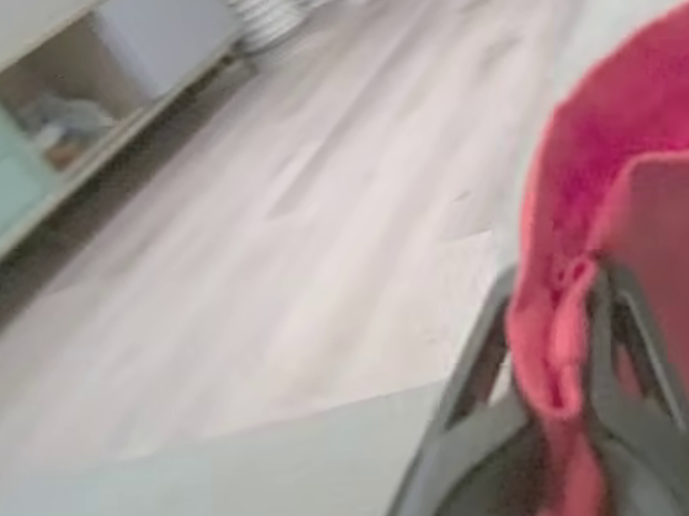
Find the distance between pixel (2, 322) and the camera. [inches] 92.5 inches
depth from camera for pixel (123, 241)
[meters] 2.339 meters
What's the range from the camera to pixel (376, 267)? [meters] 1.447 meters
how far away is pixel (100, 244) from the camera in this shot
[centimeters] 243.5 centimeters
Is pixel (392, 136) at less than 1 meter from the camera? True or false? False
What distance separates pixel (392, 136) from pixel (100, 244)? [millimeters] 917 millimeters
